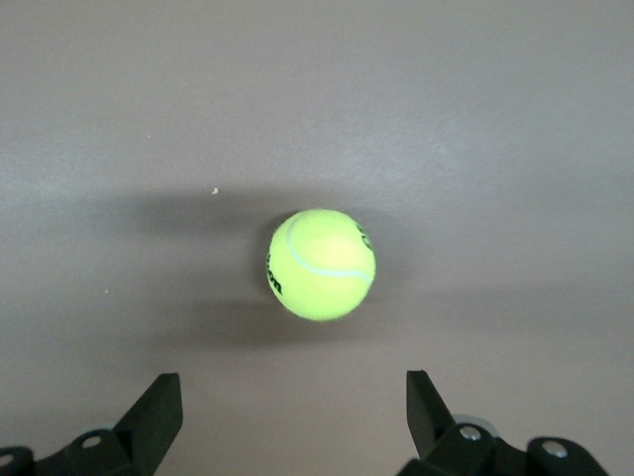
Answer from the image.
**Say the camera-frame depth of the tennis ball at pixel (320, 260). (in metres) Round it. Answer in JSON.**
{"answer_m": 0.22}

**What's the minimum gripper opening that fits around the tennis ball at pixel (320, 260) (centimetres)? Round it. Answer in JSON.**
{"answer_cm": 7}

